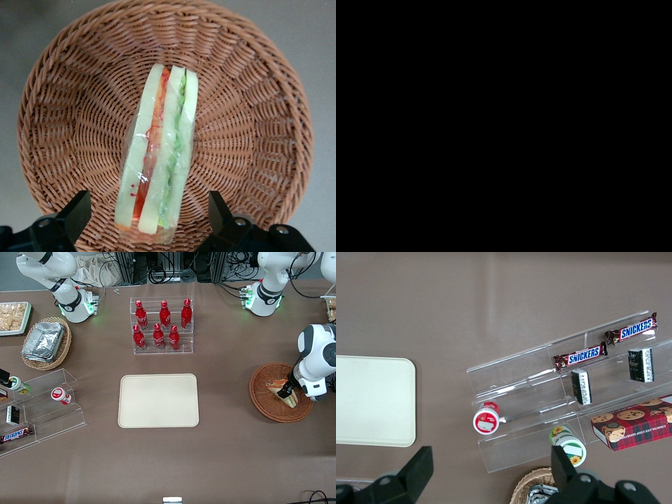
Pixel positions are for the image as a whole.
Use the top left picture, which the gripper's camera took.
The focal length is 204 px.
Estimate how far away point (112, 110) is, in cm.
24.3
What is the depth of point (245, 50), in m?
0.18
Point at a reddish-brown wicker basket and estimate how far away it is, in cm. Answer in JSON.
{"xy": [67, 116], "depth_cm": 24.1}
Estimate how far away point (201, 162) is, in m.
0.24
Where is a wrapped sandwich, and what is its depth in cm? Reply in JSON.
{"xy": [160, 152], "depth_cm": 15.4}
